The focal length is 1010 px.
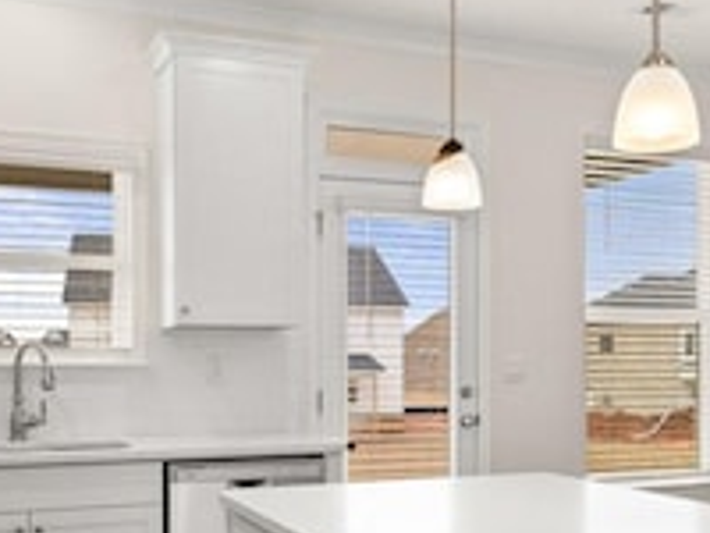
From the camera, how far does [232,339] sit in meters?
4.41

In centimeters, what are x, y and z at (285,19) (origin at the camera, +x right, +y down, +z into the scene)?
(-31, -109, 465)

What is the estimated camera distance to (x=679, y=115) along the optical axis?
2.06 m

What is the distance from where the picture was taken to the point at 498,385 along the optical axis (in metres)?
4.93

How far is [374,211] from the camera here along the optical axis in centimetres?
476

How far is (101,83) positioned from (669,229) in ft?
10.3

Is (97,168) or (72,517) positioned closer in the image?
(72,517)

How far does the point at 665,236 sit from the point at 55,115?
3.28 metres

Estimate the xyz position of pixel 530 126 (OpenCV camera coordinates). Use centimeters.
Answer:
(88, -69, 518)

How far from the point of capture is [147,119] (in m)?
4.32

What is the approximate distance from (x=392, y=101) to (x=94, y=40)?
138cm

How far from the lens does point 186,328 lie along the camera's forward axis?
418 centimetres

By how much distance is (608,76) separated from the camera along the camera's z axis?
5.37m

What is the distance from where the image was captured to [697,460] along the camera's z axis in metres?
5.57

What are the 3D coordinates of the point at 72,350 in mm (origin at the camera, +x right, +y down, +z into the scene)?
(-1169, 356, 4140)

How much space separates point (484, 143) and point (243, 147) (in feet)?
4.64

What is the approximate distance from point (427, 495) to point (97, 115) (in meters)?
2.52

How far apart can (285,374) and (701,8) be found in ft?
8.29

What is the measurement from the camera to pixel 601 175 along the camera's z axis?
541 centimetres
